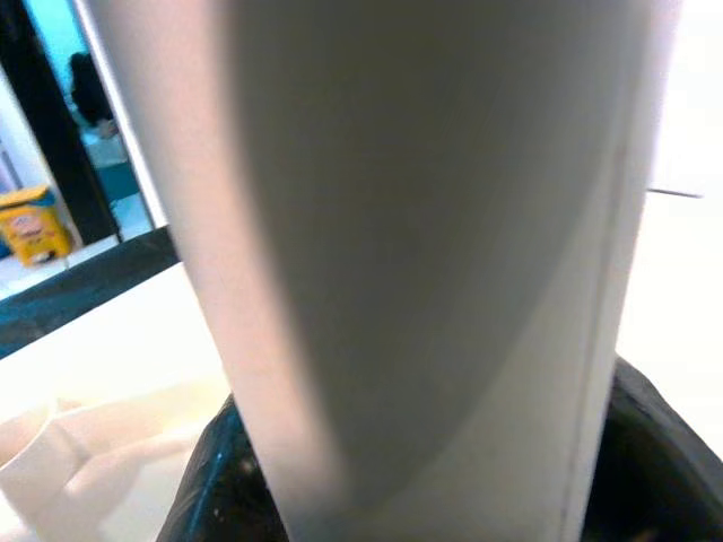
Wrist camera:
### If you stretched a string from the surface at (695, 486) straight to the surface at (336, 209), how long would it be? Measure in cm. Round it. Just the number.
5

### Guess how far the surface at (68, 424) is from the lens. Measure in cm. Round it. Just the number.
19

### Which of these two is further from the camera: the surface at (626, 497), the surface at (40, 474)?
surface at (40, 474)

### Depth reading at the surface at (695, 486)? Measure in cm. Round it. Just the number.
5

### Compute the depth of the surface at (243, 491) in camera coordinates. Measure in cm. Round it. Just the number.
6

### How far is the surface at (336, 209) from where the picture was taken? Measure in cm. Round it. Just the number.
4

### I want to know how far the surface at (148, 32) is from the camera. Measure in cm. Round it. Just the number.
4

